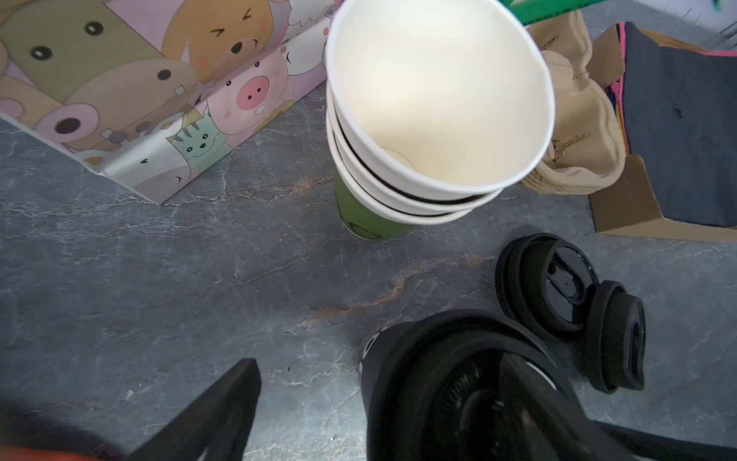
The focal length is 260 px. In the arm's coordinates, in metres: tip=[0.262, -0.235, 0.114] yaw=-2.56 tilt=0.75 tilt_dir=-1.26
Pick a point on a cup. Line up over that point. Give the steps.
Cup: pixel (458, 383)
Where the gripper would land: (338, 333)
Offset right in the picture ≈ 0.027 m
Offset up in the picture ≈ -0.001 m
Picture right, in the arm's axes = (cos(yaw), sin(yaw)) = (cos(-2.56), sin(-2.56)) = (-0.836, -0.549)
Picture up, in the arm's axes = (-sin(yaw), cos(yaw)) = (0.549, -0.836)
Move = offset right · picture right + offset up · picture up = 0.027 · (-0.836, -0.549) + (-0.001) · (0.549, -0.836) = (-0.023, -0.014) m
Goal = tip + move = (0.262, -0.235) + (-0.023, -0.014) = (0.239, -0.249) m
Distance to move = √((-0.023)² + (-0.014)²) = 0.027 m
Already lined up (within 0.02 m)? 0.027 ≥ 0.02, so no
